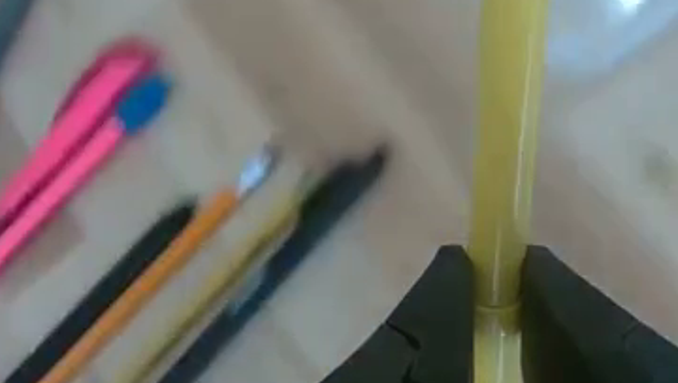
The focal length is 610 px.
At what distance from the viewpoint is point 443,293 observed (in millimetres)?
84

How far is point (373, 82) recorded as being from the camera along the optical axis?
0.231m

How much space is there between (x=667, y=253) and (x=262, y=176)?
0.498ft

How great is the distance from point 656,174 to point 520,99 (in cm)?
14.4

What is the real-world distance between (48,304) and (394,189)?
0.153 meters

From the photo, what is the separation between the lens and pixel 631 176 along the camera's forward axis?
20.3cm

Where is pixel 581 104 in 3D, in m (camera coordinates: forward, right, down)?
(0.209, 0.087, -0.031)

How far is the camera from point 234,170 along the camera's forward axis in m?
0.248

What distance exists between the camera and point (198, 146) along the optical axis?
0.252m

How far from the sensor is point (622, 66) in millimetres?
204

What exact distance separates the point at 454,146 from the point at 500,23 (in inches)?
5.57

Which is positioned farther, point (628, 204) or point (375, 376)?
point (628, 204)

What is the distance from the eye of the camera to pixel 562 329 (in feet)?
0.232

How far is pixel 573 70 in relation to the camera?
0.685 ft

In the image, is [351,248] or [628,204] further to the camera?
[351,248]

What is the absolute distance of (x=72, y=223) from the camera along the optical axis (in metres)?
0.269

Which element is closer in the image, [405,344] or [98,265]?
[405,344]

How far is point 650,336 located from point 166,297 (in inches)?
8.47

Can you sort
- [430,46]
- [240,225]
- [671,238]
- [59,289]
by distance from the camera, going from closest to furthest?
[671,238] → [430,46] → [240,225] → [59,289]

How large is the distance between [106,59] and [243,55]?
0.055 meters

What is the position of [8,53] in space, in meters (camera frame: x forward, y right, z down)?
(0.279, -0.139, -0.059)

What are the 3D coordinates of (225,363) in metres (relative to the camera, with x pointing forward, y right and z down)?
(0.248, -0.043, 0.066)

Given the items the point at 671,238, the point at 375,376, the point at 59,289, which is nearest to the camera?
the point at 375,376
